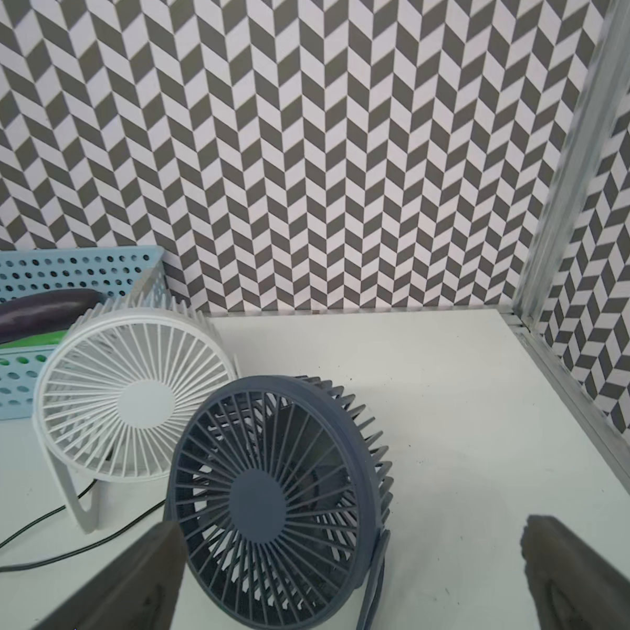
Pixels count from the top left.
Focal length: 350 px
Tell me whether the white fan at x=133, y=370 is left or right of the end effector.

left

Compute the depth of the white fan at x=133, y=370 in camera coordinates. No need to be exact.

25 centimeters

